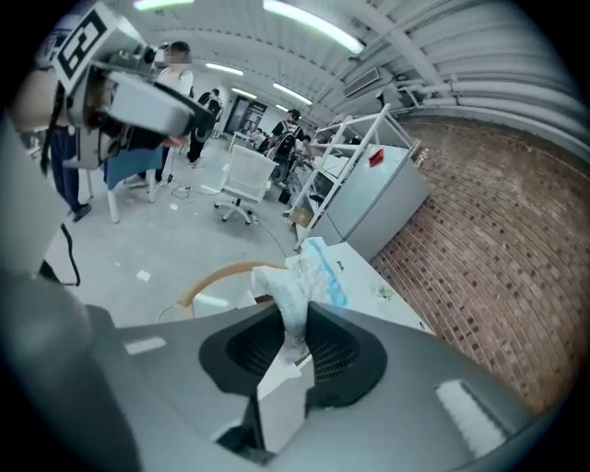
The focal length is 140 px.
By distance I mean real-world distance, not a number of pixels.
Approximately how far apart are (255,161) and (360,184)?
959 millimetres

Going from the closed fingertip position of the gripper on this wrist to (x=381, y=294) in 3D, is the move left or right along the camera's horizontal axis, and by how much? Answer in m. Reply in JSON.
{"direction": "right", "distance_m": 0.374}

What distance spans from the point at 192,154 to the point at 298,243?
2769 mm

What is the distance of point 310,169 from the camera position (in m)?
2.414

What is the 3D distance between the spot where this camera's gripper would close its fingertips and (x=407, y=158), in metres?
1.136

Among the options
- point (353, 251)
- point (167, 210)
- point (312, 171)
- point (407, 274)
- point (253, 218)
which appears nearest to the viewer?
point (353, 251)

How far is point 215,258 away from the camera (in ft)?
3.711

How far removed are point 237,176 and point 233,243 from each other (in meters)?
0.692

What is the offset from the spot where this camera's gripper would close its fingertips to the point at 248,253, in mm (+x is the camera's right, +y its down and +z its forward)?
(-485, 168, 1255)

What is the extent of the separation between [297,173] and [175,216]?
2655mm

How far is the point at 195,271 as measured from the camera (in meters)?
0.944

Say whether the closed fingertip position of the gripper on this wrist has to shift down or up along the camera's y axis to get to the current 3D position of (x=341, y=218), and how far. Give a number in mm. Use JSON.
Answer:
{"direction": "up", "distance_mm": 168}

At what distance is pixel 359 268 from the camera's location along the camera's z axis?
710 millimetres

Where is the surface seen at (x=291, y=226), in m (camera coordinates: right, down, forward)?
(-0.085, -0.095, 2.233)

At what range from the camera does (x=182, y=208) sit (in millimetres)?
1333

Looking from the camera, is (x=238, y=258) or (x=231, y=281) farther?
(x=238, y=258)

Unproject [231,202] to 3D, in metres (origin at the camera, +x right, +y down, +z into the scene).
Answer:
(-0.956, -0.439, 1.918)

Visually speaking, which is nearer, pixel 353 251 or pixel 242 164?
pixel 353 251

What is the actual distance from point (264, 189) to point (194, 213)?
85.6cm

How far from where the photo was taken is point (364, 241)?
1156 millimetres

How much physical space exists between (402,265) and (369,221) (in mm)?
529

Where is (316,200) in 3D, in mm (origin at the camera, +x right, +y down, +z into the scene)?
(268, -434, 1873)

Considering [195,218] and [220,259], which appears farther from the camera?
[195,218]

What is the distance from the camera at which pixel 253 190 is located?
1.419 m

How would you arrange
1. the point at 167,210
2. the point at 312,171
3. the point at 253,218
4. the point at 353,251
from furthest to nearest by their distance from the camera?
the point at 312,171
the point at 253,218
the point at 167,210
the point at 353,251

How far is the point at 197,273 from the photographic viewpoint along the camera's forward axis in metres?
0.945

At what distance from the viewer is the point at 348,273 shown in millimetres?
614
